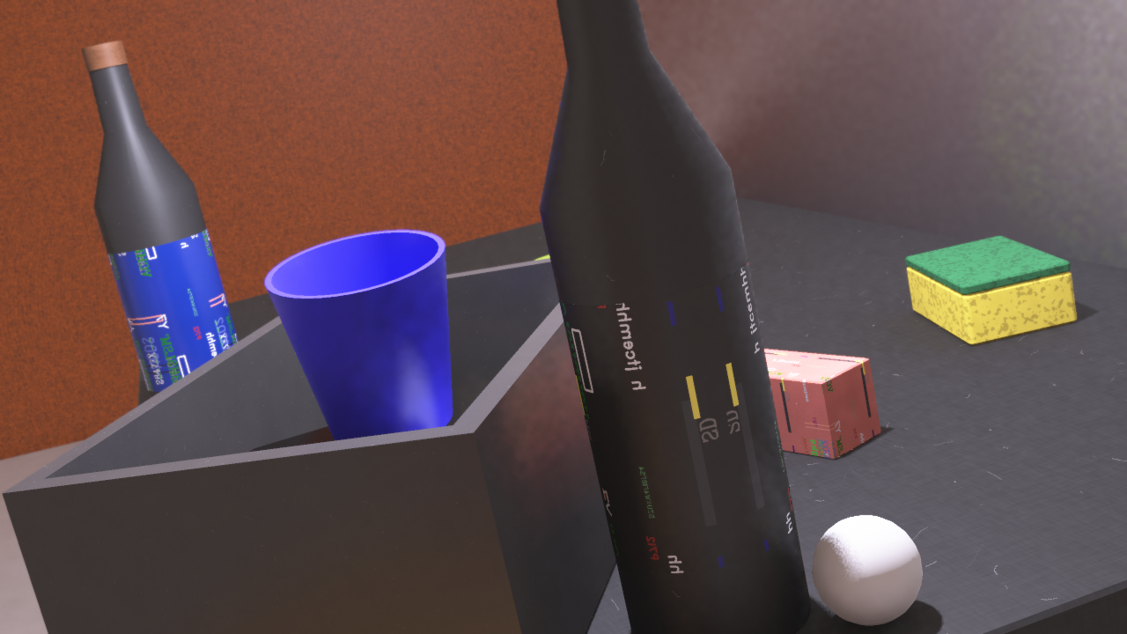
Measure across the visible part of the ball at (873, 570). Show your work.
Actual span ≈ 4.2 cm
Edge pixels: (812, 570), (922, 570)
Span in the image = 922 − 812 = 110 px
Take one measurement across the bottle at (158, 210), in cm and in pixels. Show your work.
Actual span ≈ 7.4 cm
Edge pixels: (99, 228), (197, 199)
Span in the image = √((197 − 99)² + (228 − 199)²) = 102 px
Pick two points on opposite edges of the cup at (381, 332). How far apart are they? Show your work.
Actual span ≈ 7.4 cm
Edge pixels: (291, 344), (448, 324)
Span in the image = √((448 − 291)² + (344 − 324)²) = 158 px
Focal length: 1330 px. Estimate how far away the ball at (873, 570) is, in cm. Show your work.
Depth = focal length × actual span / span in the image = 1330 × 4.2 / 110 = 50.8 cm
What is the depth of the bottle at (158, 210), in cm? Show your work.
Depth = focal length × actual span / span in the image = 1330 × 7.4 / 102 = 96.5 cm
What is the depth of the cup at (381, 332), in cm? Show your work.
Depth = focal length × actual span / span in the image = 1330 × 7.4 / 158 = 62.3 cm
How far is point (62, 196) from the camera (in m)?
3.57
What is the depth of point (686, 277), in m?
0.49
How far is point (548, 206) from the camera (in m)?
0.51
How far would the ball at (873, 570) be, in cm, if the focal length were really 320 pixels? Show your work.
Depth = focal length × actual span / span in the image = 320 × 4.2 / 110 = 12.2 cm
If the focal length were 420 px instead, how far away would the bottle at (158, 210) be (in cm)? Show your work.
Depth = focal length × actual span / span in the image = 420 × 7.4 / 102 = 30.5 cm
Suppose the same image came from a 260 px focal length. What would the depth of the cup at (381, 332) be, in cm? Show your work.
Depth = focal length × actual span / span in the image = 260 × 7.4 / 158 = 12.2 cm
